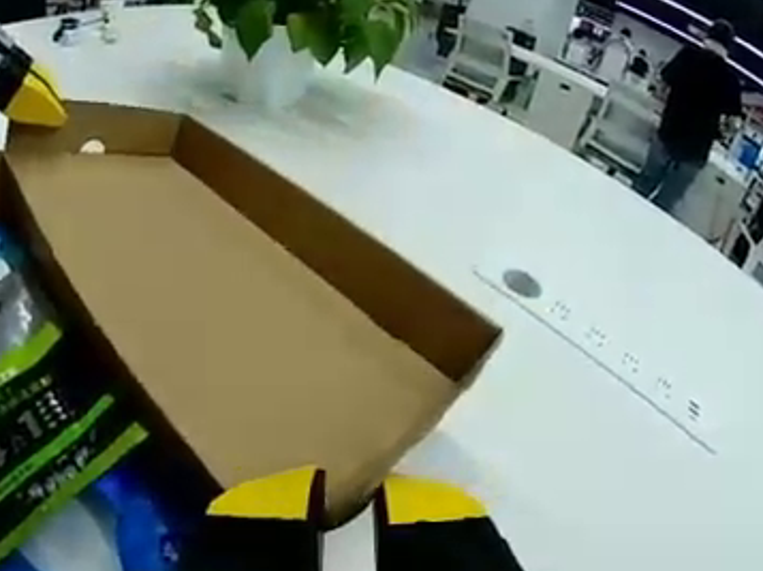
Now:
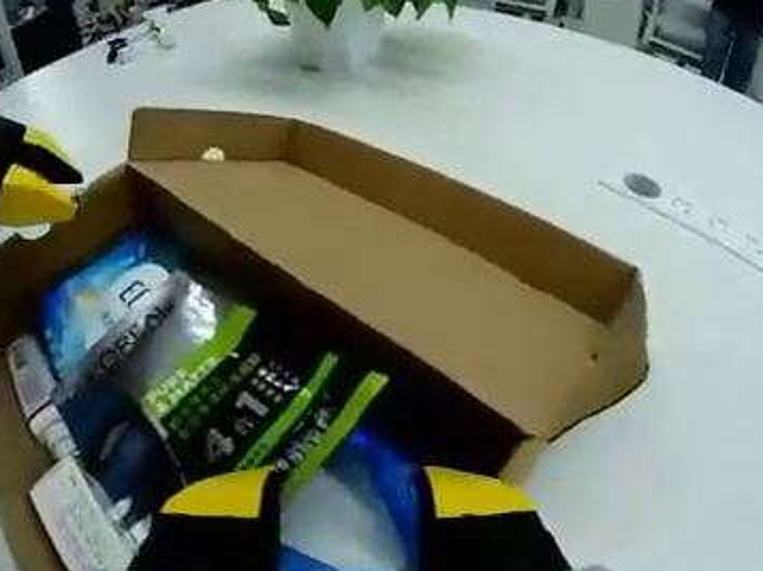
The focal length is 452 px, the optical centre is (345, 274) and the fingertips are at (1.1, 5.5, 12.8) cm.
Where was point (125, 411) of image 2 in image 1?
out of view
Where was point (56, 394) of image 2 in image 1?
out of view
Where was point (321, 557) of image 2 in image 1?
out of view
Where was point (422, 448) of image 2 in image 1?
[180, 499]
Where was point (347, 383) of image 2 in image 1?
[112, 428]
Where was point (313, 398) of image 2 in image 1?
[81, 434]
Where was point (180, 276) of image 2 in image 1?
[15, 279]
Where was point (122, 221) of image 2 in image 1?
out of view
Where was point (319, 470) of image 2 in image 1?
[76, 503]
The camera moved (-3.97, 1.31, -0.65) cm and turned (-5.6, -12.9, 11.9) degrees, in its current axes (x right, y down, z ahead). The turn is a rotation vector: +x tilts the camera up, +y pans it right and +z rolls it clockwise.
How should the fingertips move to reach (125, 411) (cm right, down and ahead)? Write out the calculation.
Match in image 1: out of view, so can't triangulate
Estimated depth ≈ 19.1 cm
Right of the camera ≈ -10.6 cm
Down from the camera ≈ 6.6 cm
From the fingertips = (right, down, depth) - fingertips = (-10.6, 6.6, 19.1) - (1.1, 5.5, 12.8) = (-11.7, 1.1, 6.3) cm
If I closed now, would that point be between the fingertips? no
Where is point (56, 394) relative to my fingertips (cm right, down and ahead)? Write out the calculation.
Match in image 1: out of view, so can't triangulate
Estimated depth ≈ 21.5 cm
Right of the camera ≈ -16.7 cm
Down from the camera ≈ 6.9 cm
From the fingertips = (right, down, depth) - fingertips = (-16.7, 6.9, 21.5) - (1.1, 5.5, 12.8) = (-17.8, 1.4, 8.7) cm
If I closed now, would that point be between the fingertips? no
